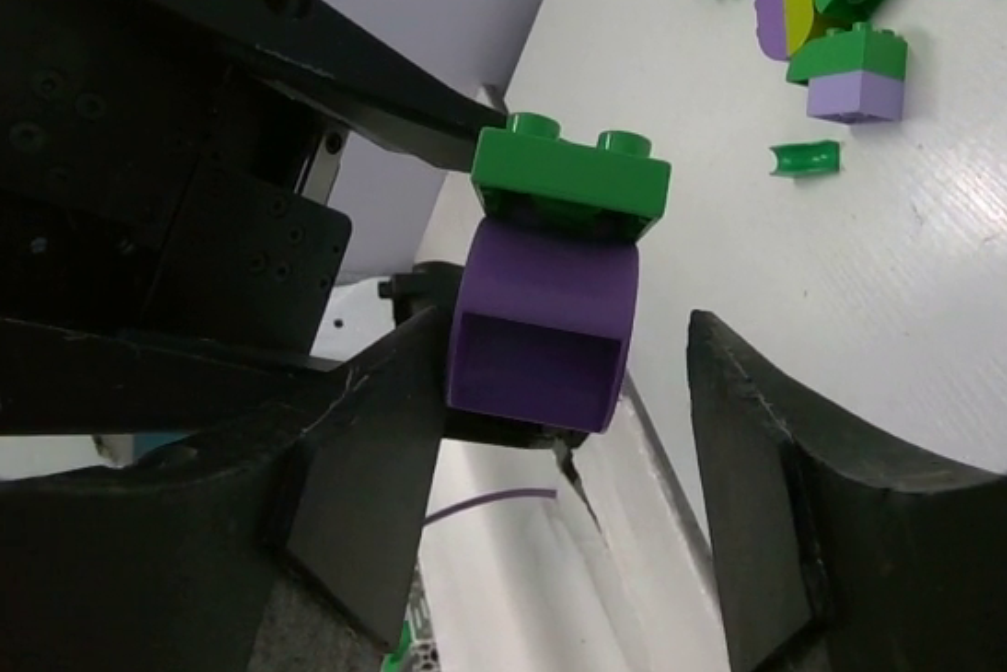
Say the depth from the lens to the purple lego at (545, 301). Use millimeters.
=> 128 millimeters
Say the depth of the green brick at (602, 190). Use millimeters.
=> 116 millimeters
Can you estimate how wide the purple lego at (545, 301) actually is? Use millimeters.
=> 31 millimeters
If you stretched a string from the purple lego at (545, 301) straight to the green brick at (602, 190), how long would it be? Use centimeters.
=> 2.4 centimeters
